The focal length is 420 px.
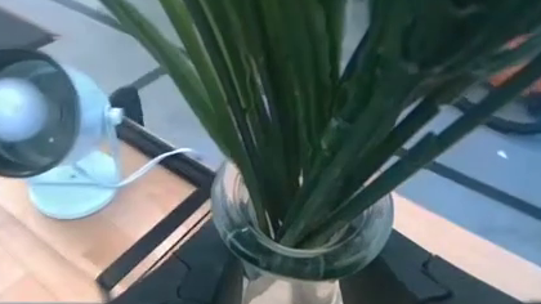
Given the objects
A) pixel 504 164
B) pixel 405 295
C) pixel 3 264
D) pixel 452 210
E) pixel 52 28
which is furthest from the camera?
pixel 52 28

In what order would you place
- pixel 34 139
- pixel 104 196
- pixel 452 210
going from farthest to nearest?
pixel 452 210
pixel 104 196
pixel 34 139

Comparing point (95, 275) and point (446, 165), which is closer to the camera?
point (95, 275)

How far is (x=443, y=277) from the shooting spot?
70mm

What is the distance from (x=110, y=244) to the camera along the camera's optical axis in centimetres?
43.4

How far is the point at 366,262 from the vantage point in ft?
0.270

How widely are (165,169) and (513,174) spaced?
1.649 meters

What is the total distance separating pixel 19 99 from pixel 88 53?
1.969 m

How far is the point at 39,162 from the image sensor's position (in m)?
0.339

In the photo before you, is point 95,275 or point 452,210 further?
point 452,210

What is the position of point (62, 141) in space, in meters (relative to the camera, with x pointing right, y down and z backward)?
(-0.179, -0.010, -0.343)

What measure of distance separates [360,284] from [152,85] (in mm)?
2035

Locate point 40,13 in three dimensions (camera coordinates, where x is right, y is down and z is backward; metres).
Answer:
(-1.364, -0.822, -2.355)

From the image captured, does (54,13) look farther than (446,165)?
Yes

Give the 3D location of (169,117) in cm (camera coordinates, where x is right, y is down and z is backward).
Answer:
(-45.5, -15.3, -182.8)

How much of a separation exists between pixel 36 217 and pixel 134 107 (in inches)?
7.90

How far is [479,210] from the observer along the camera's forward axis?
1568 mm

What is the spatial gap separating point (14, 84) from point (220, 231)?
1.083 ft

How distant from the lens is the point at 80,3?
8.269ft

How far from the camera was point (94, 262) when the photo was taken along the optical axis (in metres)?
0.415

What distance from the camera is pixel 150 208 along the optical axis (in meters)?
0.478

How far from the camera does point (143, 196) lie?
1.608ft

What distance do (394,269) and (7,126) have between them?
359mm
